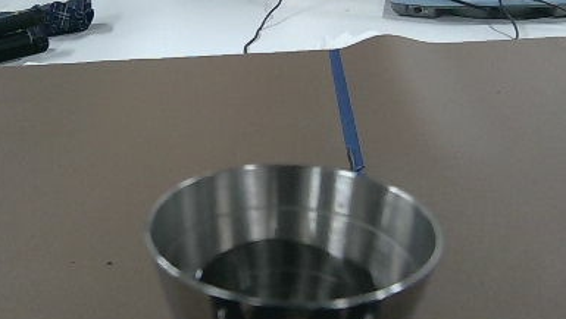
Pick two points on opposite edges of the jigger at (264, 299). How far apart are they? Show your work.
True size: about 4.0 cm
Edge pixels: (166, 299), (421, 299)
Apparent size = 421 - 166 = 255 px
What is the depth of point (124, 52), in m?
1.012
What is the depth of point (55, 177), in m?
0.475
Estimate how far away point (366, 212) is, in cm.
13.3
